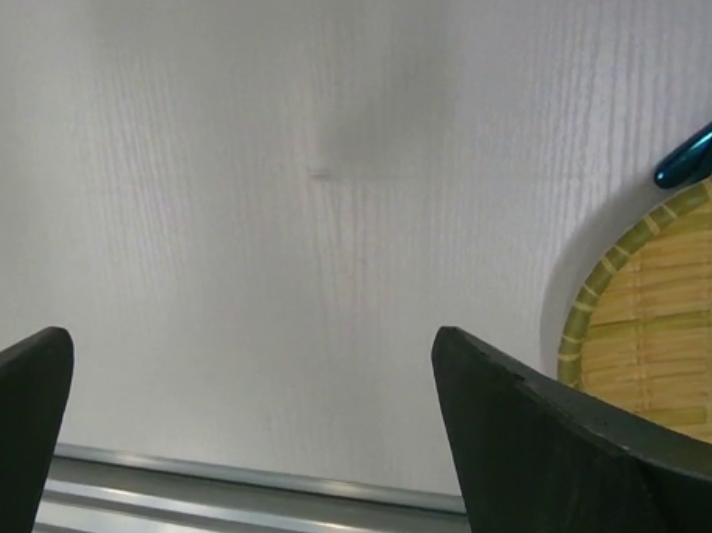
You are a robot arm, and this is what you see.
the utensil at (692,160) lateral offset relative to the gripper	right 0.172 m
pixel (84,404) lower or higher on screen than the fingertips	lower
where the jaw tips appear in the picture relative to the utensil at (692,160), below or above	below
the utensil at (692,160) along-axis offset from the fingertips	0.099 m
